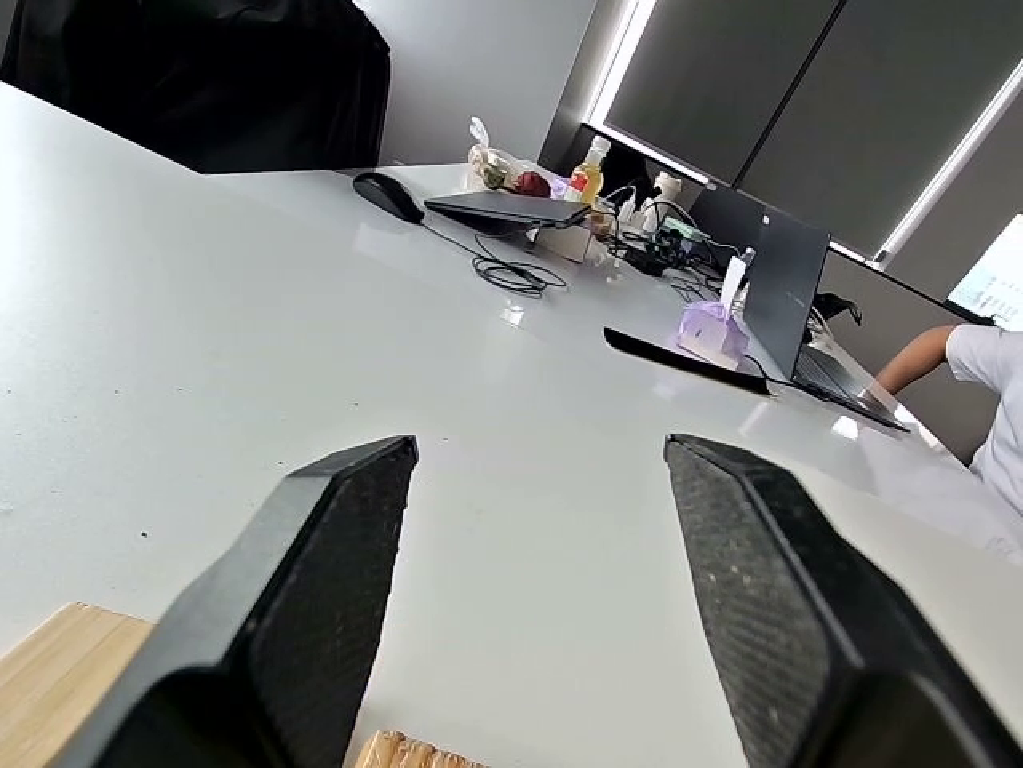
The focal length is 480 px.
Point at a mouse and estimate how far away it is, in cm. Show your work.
Position in the image: (378, 188)
Edges: (358, 176), (424, 215)
Span in the image = √((424 − 358)² + (215 − 176)²) = 77 px
Actual span ≈ 10.3 cm
Depth = focal length × actual span ÷ span in the image = 480 × 10.3 ÷ 77 = 64.2 cm
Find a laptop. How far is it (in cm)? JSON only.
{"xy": [787, 271], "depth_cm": 86.6}
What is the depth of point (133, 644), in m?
0.150
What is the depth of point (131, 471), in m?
0.216
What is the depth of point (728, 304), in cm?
71.4
